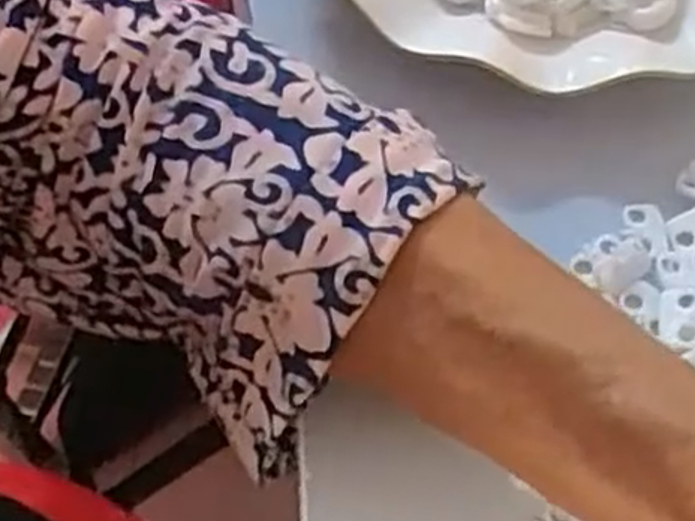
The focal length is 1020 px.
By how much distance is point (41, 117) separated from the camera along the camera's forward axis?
0.259 metres

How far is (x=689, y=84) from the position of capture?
30.0 cm

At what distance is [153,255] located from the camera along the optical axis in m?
0.261

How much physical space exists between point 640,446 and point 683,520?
16 mm

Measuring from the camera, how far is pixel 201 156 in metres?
0.251

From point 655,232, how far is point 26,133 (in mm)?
175

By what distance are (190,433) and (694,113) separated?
76.3cm

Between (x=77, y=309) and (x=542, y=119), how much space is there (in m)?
0.150

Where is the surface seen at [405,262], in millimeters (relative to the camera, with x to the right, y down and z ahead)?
(13, 0, 231)

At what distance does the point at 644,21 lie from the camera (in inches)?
12.25

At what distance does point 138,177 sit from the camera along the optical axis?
0.848 ft

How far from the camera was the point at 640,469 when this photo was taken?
20.2 centimetres

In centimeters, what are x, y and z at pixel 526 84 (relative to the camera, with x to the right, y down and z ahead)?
(5.3, -5.2, 29.7)

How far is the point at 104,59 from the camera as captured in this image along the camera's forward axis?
259mm

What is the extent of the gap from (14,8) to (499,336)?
13.8 centimetres

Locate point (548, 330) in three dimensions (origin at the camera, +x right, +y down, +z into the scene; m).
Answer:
(0.043, 0.015, 0.217)

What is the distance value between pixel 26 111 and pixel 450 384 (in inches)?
4.80

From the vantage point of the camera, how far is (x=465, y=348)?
0.739 ft
